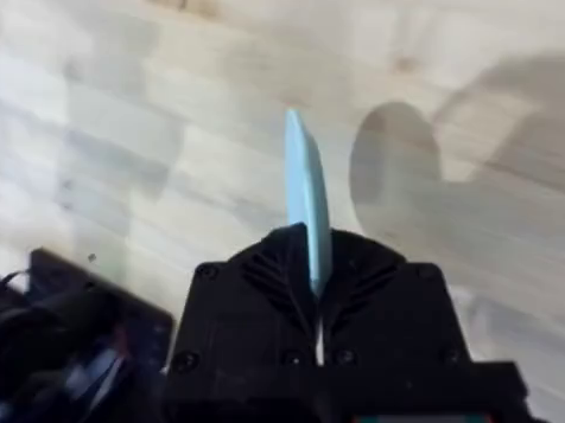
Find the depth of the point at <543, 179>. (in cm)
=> roughly 28.7cm
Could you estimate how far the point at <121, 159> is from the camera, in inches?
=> roughly 17.5in
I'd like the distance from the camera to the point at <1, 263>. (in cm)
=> roughly 56.7cm
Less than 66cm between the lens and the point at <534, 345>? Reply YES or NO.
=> YES
